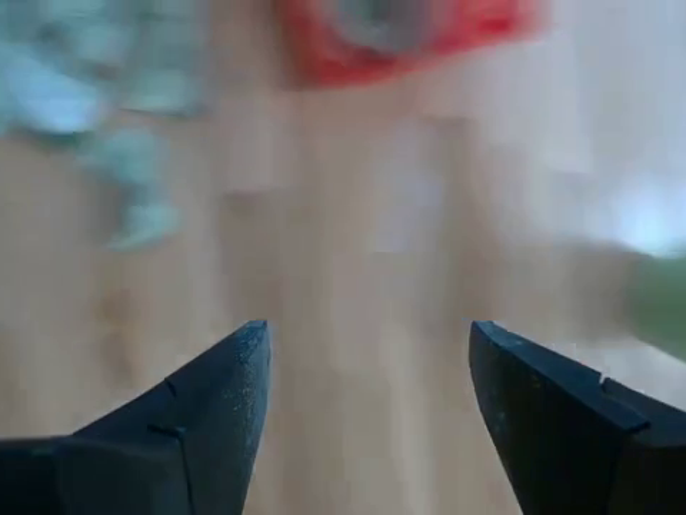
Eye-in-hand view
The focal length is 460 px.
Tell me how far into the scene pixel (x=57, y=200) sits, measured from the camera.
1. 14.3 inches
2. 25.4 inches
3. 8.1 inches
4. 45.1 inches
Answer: 3. 8.1 inches
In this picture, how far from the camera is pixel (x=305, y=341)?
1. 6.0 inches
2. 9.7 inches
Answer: 2. 9.7 inches
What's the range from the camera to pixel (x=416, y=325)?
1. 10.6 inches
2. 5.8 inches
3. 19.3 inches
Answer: 1. 10.6 inches
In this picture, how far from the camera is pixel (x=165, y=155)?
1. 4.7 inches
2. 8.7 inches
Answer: 2. 8.7 inches
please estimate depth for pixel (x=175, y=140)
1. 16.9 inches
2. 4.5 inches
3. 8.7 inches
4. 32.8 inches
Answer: 3. 8.7 inches
